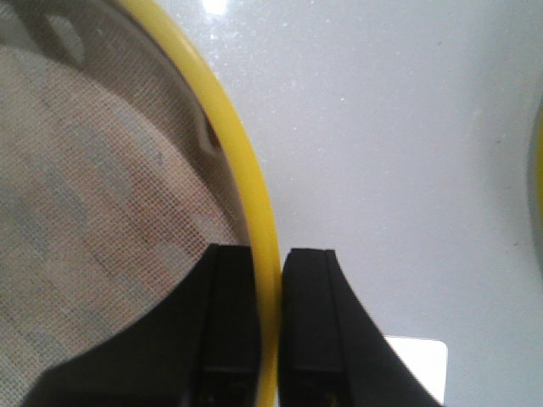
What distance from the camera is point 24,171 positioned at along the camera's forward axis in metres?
0.150

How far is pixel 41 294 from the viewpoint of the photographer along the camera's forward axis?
15.2cm

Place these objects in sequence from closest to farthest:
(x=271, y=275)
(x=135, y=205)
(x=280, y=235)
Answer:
(x=271, y=275)
(x=135, y=205)
(x=280, y=235)

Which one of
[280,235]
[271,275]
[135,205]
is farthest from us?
[280,235]

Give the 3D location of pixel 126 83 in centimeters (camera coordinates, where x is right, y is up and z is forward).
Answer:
(-5.1, 3.5, 14.6)

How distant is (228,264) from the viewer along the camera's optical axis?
104mm

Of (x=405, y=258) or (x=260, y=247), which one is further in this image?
(x=405, y=258)

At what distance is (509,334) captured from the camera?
0.615ft

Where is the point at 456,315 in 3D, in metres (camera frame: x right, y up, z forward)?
(0.081, -0.058, 0.186)

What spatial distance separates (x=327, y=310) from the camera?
0.087 meters

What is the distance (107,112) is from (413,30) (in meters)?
0.140

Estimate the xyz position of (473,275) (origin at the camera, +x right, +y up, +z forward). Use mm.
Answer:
(90, -40, 188)

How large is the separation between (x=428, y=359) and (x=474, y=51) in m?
0.142

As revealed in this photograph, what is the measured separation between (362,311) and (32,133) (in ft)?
0.424

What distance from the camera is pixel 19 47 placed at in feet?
0.483

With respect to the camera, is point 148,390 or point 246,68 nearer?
point 148,390

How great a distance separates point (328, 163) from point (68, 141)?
0.104 metres

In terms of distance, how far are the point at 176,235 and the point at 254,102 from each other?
6.9 cm

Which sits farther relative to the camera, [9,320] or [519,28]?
[519,28]

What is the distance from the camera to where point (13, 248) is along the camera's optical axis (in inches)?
5.97

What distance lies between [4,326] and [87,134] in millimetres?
76

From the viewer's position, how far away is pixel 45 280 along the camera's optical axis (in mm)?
152

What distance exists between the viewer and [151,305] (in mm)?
152
